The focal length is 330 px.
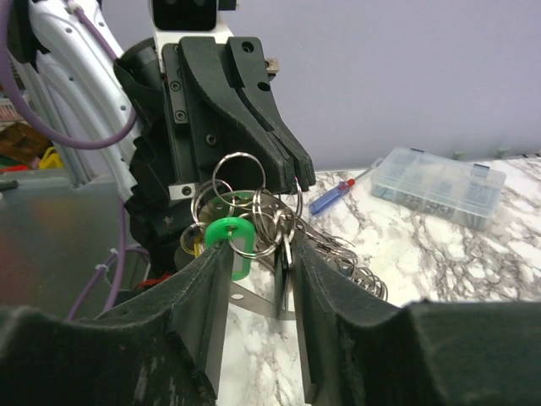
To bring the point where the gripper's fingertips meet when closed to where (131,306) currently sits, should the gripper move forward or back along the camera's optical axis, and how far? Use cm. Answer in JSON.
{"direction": "back", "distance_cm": 7.3}

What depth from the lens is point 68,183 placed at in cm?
71.4

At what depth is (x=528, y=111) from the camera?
2.317 ft

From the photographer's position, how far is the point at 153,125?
292 mm

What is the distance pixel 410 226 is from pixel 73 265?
1.791 feet

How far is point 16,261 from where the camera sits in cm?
53.2

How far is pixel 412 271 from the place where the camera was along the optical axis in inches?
18.66

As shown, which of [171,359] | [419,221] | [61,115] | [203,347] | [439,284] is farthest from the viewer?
[61,115]

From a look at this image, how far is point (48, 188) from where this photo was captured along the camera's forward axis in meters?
0.705

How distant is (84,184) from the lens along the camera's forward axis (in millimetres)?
710

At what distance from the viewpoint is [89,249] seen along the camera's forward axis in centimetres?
54.5

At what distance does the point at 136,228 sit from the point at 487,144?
0.757 meters

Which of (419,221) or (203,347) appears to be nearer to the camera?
(203,347)

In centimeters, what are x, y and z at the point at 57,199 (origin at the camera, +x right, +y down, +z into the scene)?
(-44.2, -1.3, 67.1)

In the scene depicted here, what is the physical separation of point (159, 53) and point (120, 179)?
230 mm

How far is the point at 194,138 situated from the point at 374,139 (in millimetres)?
599

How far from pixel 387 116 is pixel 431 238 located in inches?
11.52

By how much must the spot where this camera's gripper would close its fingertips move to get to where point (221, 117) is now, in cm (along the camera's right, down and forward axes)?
(-2.3, -6.9, 3.6)

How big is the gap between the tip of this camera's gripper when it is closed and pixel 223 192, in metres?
0.049

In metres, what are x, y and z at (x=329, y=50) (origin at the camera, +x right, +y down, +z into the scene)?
(0.104, -0.287, 0.610)

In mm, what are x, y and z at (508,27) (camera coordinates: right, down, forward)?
(434, -328, 604)

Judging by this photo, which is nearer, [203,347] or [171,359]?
[171,359]

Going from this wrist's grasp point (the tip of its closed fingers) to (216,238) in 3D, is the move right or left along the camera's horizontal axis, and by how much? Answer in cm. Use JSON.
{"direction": "left", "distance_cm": 1.8}

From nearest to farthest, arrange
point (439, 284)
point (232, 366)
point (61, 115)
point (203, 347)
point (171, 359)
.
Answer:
point (171, 359) < point (203, 347) < point (232, 366) < point (439, 284) < point (61, 115)

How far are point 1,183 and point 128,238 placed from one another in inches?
14.98

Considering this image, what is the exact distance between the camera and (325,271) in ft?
0.330

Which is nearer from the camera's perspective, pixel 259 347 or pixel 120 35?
pixel 259 347
